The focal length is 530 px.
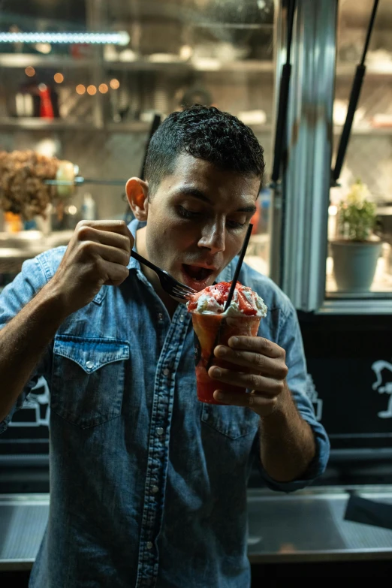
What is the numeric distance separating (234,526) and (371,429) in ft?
4.36

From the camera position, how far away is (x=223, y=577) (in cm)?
146

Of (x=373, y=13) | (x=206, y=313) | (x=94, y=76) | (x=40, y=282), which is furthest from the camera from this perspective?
(x=94, y=76)

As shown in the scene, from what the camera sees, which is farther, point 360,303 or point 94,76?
point 94,76

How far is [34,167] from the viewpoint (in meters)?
2.93

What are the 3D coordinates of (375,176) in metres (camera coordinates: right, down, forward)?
(1.35, -0.88, 3.96)

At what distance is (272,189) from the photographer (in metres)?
2.62

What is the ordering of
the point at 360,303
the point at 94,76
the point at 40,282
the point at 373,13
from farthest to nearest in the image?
the point at 94,76 > the point at 360,303 > the point at 373,13 > the point at 40,282

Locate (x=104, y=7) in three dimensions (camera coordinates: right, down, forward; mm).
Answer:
(-739, -2322, 4254)

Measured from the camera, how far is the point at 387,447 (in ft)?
8.54

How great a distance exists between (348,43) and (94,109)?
2.30m

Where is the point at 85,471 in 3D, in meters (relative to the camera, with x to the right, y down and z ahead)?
(-0.29, 0.46, 1.36)

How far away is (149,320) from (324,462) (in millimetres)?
618

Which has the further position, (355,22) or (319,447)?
(355,22)

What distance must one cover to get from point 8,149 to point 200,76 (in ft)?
6.05

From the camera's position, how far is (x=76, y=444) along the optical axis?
136cm

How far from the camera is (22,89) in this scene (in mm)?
4633

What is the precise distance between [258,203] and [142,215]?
216 centimetres

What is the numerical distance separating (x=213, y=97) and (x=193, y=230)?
3690 millimetres

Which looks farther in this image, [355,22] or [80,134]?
[80,134]

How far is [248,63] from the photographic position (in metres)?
4.28

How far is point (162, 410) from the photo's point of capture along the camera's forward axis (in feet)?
4.55

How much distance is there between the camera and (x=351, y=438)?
2.57 meters
